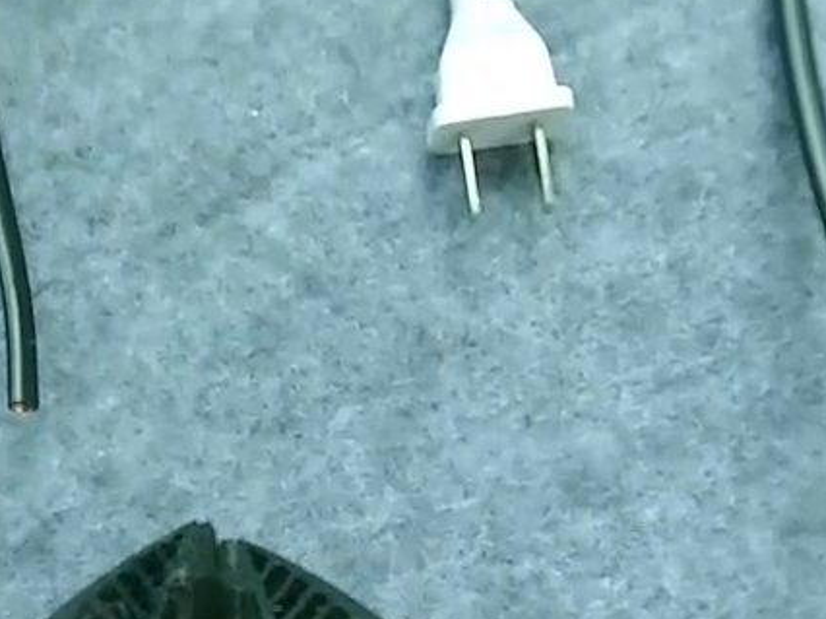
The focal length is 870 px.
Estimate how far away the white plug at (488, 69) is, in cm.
15.3
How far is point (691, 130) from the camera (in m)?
0.158
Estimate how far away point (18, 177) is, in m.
0.170
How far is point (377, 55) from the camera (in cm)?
16.5
